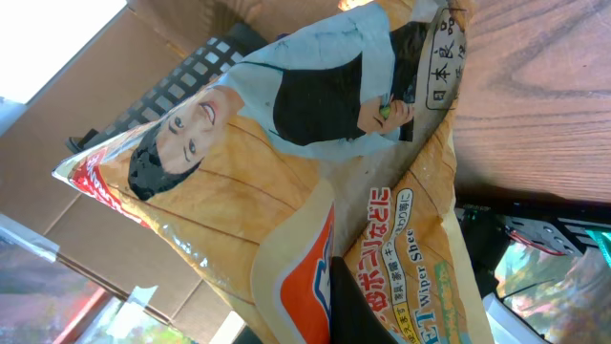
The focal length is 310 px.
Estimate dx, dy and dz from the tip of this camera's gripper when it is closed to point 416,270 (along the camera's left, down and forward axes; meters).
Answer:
(-0.040, 0.000, 0.013)

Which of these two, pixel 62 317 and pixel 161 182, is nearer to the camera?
pixel 161 182

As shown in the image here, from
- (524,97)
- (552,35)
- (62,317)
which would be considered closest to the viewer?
(552,35)

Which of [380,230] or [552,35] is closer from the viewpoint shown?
[380,230]

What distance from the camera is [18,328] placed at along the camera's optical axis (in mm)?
719

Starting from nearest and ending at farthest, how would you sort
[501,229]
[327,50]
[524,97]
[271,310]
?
[271,310] < [327,50] < [524,97] < [501,229]

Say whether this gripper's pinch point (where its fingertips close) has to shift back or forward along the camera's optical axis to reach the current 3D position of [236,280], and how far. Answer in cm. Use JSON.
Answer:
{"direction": "back", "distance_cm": 2.9}

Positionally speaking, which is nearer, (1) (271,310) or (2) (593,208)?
(1) (271,310)

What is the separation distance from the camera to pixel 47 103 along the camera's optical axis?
0.713 metres

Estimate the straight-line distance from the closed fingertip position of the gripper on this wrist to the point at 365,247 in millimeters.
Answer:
26

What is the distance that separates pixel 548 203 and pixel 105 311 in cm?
93.8

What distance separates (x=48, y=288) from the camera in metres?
0.733

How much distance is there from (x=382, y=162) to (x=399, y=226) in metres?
0.024

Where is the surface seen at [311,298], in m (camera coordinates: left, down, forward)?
(-0.002, 0.028, 0.068)

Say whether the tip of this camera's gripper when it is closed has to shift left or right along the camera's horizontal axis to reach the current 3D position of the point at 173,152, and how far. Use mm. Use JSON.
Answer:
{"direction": "left", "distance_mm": 29}

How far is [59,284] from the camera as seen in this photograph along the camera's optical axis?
0.739 meters

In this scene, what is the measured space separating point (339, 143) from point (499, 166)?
12.54 inches

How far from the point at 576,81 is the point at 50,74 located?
924 millimetres

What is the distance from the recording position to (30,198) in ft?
2.333

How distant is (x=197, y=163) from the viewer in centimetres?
7.1

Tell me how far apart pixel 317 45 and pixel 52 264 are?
919mm

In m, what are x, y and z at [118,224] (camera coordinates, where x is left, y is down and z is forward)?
(0.461, 0.134, 0.771)

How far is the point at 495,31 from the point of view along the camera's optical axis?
0.700 ft

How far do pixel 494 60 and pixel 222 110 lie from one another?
0.784 ft

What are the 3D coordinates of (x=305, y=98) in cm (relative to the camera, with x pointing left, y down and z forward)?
(-0.1, -2.0, 8.8)

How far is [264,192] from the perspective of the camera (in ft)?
0.242

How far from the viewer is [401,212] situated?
0.109 metres
